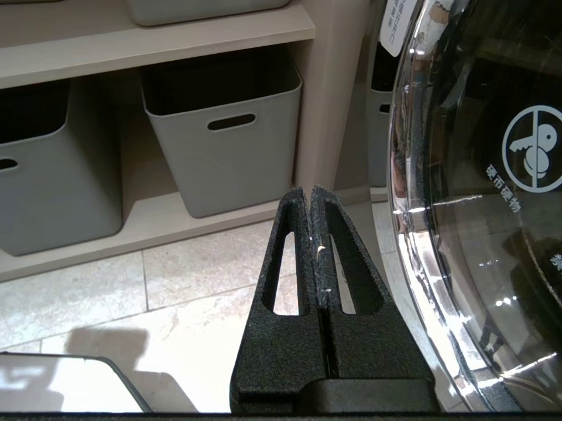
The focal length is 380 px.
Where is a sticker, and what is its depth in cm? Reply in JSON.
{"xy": [540, 138], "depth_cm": 22.3}
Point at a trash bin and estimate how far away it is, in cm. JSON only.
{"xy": [243, 120], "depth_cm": 61.4}
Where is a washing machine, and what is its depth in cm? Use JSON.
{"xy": [518, 203], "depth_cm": 24.5}
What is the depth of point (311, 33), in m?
0.513
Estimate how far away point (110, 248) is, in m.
0.766
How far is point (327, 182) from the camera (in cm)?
70.1
